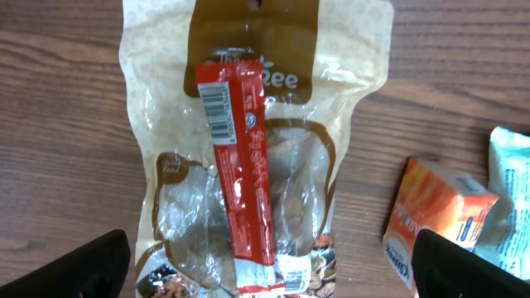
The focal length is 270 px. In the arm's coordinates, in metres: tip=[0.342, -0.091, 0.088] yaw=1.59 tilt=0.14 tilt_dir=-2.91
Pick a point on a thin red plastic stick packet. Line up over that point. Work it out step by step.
Thin red plastic stick packet: at (244, 165)
Where the gripper would land: (267, 177)
Offset right in the image ≈ -0.013 m
Offset up in the image ≈ 0.007 m
Image right, in the arm's axes = (cos(yaw), sin(yaw)) = (cos(1.59), sin(1.59)) = (-0.019, 1.000)
Image up, in the arm's axes = (-sin(yaw), cos(yaw)) = (-1.000, -0.019)
Move = offset right × image right + offset up × image up = -0.013 × (-0.019, 1.000) + 0.007 × (-1.000, -0.019) = (-0.007, -0.013) m
New position = tip + move = (0.342, -0.091) + (-0.007, -0.013) = (0.335, -0.104) m
Length of the move = √((-0.007)² + (-0.013)²) = 0.015 m
Lined up before moving (within 0.02 m)? 0.015 < 0.02, so yes
